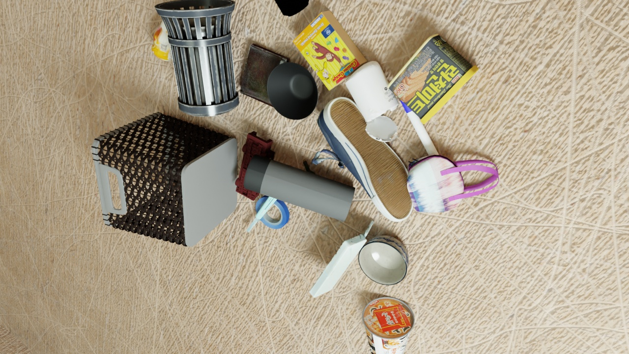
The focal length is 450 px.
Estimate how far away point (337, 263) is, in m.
1.034
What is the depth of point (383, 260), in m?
1.016
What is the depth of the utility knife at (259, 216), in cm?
117.6
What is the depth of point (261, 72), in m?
1.006
